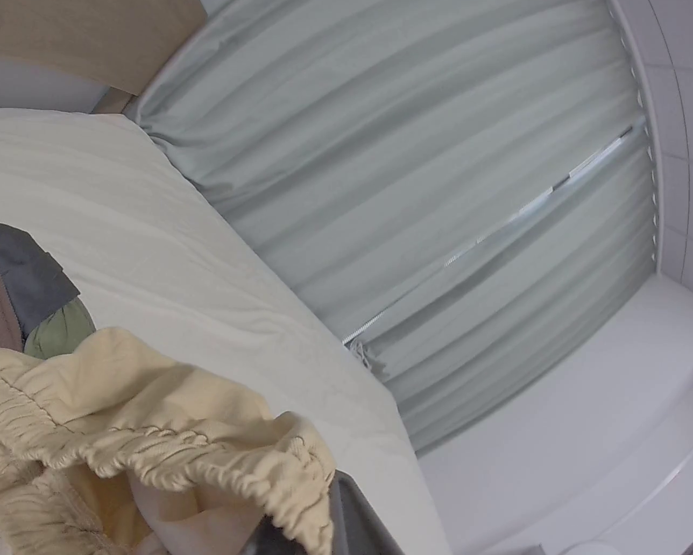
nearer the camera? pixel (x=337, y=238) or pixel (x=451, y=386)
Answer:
It's pixel (x=337, y=238).
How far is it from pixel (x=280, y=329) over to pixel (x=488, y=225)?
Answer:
About 1.12 metres, straight-line.
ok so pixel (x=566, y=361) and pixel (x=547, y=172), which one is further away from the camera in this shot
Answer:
That would be pixel (x=566, y=361).
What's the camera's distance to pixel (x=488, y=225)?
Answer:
Depth: 1.33 metres.
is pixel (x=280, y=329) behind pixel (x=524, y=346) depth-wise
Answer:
No.
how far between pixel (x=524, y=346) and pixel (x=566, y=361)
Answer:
~0.60 metres
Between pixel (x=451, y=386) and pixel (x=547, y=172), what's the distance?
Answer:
It comes to 1.37 metres.
